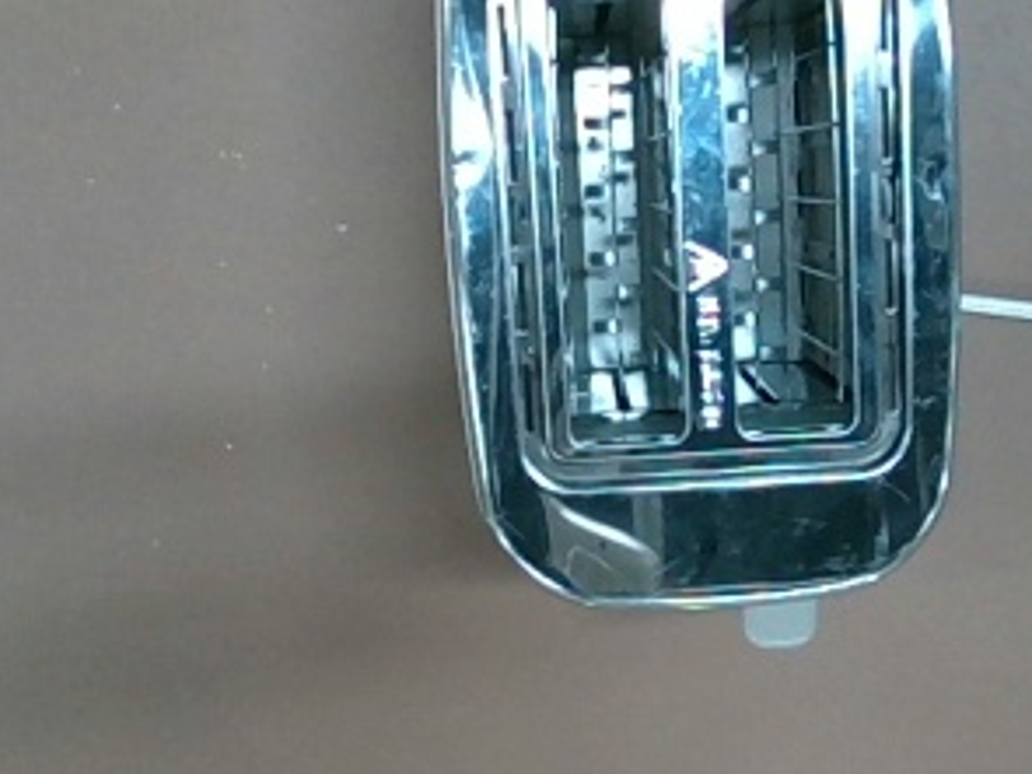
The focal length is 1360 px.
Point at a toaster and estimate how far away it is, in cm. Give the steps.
Location: (697, 197)
Edge pixels: (446, 207), (957, 184)
Span in the image = √((957 − 446)² + (207 − 184)²) = 512 px
Actual span ≈ 15.3 cm
Depth = focal length × actual span ÷ span in the image = 1360 × 15.3 ÷ 512 = 40.6 cm
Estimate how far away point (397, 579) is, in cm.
61.1
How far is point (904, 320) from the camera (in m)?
0.41
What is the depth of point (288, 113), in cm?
57.9
